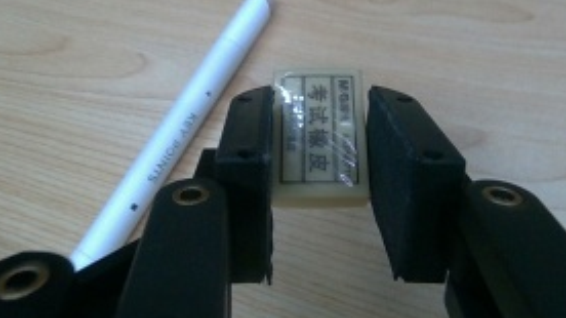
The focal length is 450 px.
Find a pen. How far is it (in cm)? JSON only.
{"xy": [124, 208], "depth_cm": 15.4}
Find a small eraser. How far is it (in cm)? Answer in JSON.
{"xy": [320, 142], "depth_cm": 10.1}
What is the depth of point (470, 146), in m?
0.15
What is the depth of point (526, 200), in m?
0.07
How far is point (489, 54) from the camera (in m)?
0.17
